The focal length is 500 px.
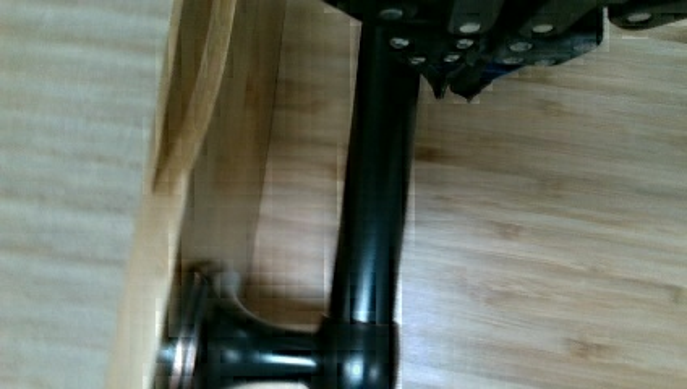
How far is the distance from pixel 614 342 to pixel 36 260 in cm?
24.4

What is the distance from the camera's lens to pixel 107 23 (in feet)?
0.755

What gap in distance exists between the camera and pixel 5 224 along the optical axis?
21.5 centimetres

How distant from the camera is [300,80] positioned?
231mm

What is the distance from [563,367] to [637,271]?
0.051 m

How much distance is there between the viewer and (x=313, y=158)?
0.225m

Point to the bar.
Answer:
[373,201]

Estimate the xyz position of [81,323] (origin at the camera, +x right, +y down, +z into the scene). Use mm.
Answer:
(-111, 56, 208)

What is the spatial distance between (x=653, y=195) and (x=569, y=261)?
0.155 ft

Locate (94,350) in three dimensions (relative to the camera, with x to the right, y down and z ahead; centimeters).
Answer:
(-10.5, 6.6, 20.6)

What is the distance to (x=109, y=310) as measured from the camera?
208mm

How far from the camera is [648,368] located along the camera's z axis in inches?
8.08

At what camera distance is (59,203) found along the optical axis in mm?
216

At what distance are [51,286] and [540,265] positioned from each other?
20.6 centimetres

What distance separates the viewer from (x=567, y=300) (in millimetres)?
211
